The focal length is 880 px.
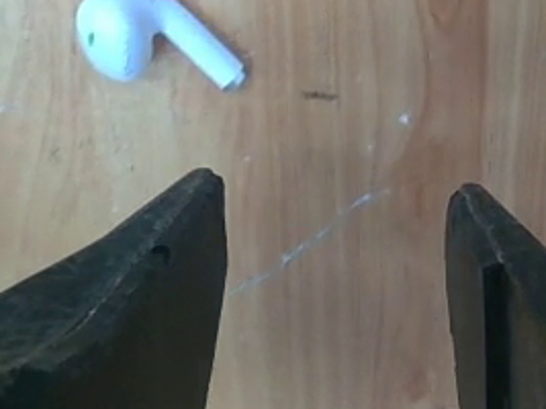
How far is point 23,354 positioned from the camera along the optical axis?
8.3 centimetres

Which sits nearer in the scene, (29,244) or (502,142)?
(502,142)

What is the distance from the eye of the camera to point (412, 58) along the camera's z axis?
0.539 ft

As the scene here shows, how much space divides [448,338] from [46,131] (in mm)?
95

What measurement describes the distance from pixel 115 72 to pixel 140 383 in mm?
77

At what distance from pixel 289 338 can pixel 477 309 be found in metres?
0.10

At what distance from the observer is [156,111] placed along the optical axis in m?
0.17

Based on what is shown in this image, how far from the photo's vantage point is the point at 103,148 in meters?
0.18

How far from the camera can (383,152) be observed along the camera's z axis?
0.17m

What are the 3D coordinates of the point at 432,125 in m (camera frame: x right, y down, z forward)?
(0.032, -0.015, 0.170)

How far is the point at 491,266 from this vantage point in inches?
3.99

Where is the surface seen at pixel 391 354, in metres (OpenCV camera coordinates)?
(0.026, 0.032, 0.196)

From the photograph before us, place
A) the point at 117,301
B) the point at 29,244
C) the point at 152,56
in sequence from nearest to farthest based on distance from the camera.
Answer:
the point at 117,301 → the point at 152,56 → the point at 29,244

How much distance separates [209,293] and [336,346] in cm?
6.4

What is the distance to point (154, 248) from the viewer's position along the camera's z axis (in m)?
0.12

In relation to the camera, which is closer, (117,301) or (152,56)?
(117,301)

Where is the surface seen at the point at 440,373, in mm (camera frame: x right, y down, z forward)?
(37, 37, 197)

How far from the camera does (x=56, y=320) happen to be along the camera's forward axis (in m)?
0.09

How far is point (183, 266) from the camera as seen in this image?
12.1cm

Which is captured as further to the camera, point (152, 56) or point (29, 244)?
point (29, 244)

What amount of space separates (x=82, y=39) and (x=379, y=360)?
9.3 cm

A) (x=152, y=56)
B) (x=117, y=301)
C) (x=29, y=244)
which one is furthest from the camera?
(x=29, y=244)
